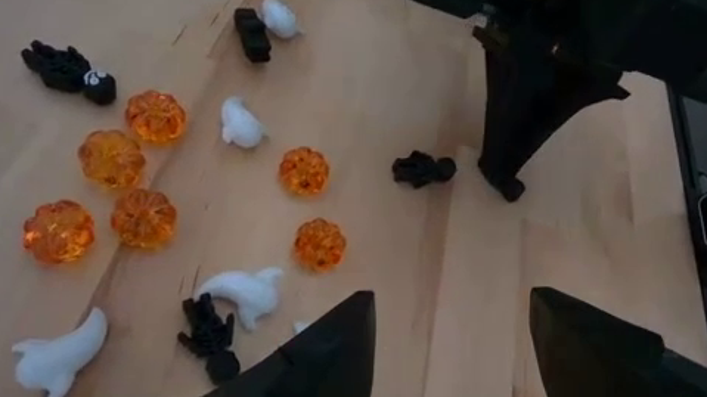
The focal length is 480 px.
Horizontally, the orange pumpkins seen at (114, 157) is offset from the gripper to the left.
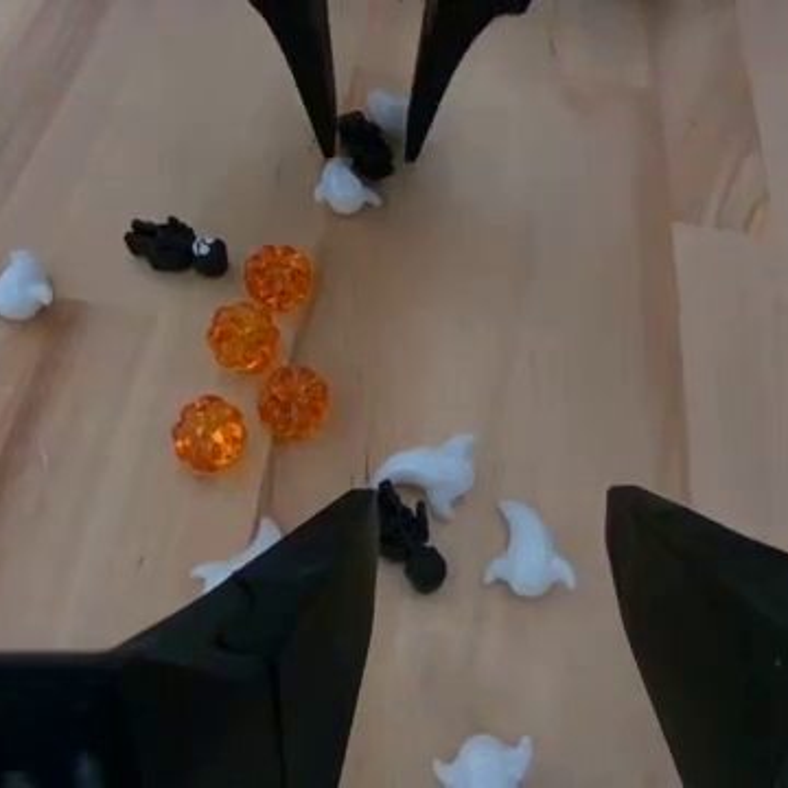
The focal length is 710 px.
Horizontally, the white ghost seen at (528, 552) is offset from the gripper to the right.
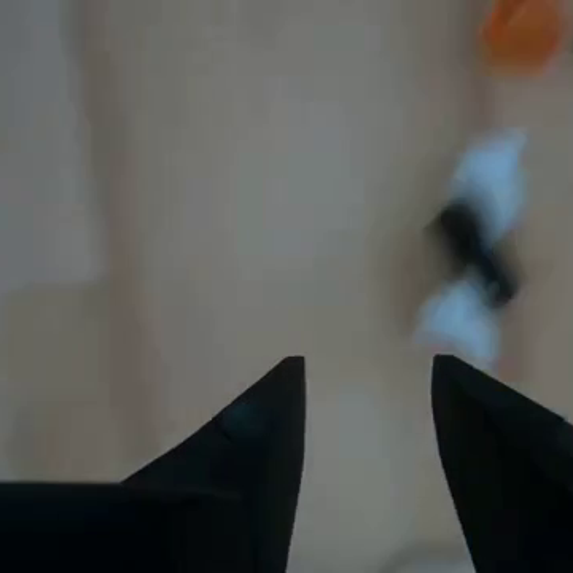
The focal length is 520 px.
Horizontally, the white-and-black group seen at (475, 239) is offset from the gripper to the right.
